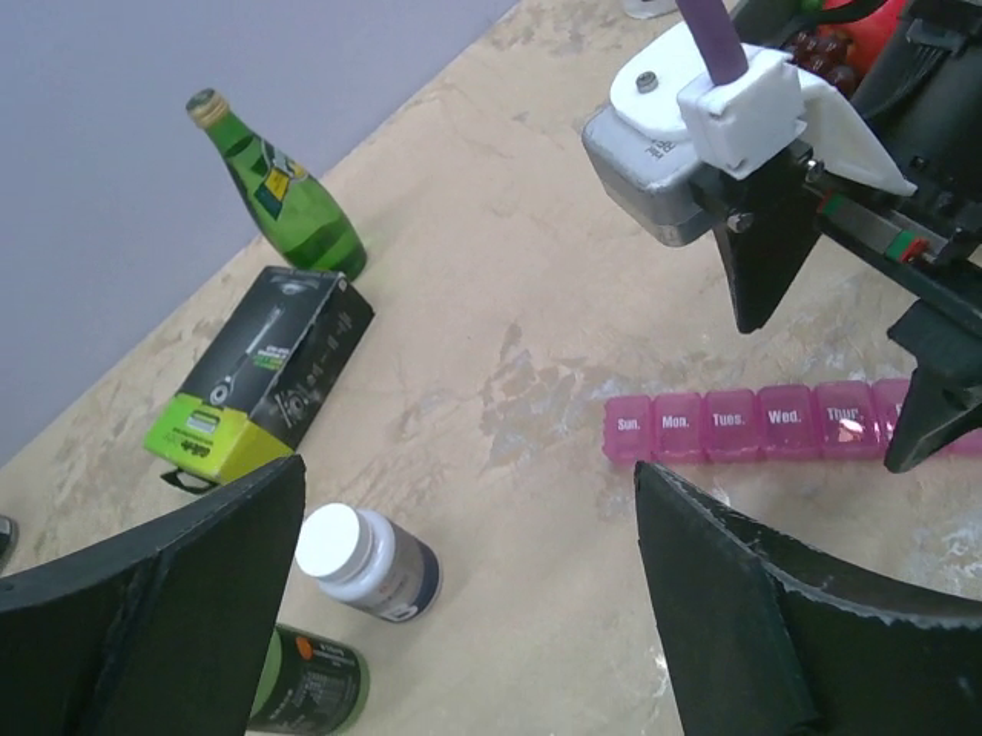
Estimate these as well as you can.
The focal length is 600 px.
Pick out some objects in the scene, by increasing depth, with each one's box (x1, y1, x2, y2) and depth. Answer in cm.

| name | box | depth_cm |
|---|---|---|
| green cylindrical can | [249, 624, 370, 736] | 29.8 |
| white pill bottle | [295, 503, 442, 623] | 30.0 |
| pink weekly pill organizer | [603, 379, 982, 465] | 30.6 |
| black and green box | [144, 267, 374, 491] | 43.8 |
| green glass bottle | [186, 89, 367, 281] | 48.8 |

